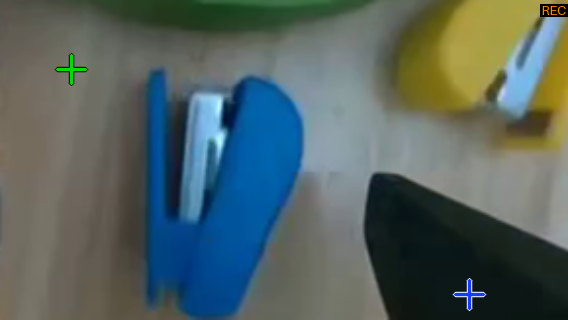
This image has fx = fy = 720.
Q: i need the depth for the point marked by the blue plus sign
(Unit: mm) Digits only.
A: 89
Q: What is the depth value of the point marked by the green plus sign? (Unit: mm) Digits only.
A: 124
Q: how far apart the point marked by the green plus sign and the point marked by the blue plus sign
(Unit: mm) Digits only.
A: 74
